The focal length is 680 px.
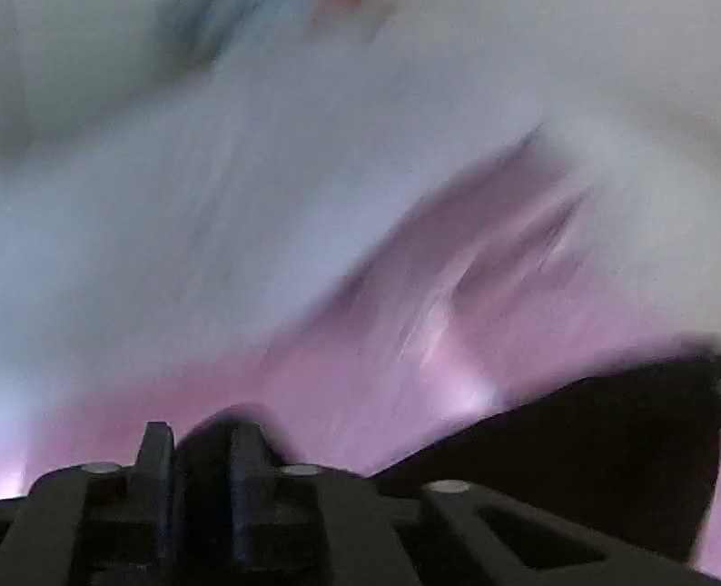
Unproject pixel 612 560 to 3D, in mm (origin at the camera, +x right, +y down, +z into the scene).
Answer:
(33, 33, 78)

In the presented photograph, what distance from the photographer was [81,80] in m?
1.752

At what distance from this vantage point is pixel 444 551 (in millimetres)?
90

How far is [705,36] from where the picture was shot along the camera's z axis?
0.915 m

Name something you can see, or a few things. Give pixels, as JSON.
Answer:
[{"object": "pink bedsheet", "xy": [489, 331]}, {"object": "white quilt", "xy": [35, 276]}]

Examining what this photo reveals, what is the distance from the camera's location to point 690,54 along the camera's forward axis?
94.5cm

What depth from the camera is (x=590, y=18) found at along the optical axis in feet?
3.483

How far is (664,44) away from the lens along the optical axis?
977 millimetres

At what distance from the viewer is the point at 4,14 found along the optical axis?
154.0cm

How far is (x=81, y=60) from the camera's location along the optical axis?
1.721 metres

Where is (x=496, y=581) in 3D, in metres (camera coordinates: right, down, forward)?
(0.017, 0.034, 0.075)
